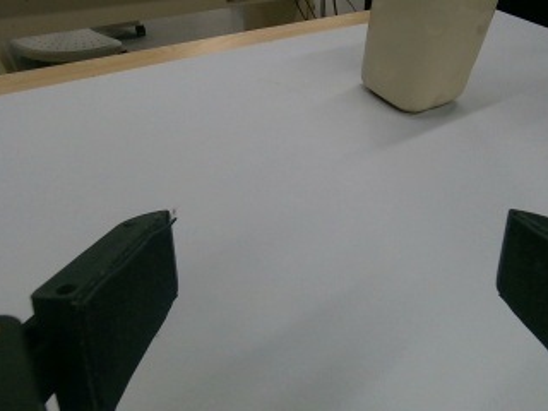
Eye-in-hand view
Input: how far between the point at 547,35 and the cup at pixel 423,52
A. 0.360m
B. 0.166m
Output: A. 0.360m
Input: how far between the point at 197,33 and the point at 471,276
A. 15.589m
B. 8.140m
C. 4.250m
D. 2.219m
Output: D. 2.219m
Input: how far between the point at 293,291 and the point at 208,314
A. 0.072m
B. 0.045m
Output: B. 0.045m
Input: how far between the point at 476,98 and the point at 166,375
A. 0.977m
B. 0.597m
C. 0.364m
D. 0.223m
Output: C. 0.364m
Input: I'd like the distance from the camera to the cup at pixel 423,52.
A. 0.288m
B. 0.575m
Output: A. 0.288m
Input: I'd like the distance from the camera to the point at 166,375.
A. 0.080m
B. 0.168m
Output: B. 0.168m
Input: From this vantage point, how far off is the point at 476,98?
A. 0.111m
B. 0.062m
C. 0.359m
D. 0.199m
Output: C. 0.359m
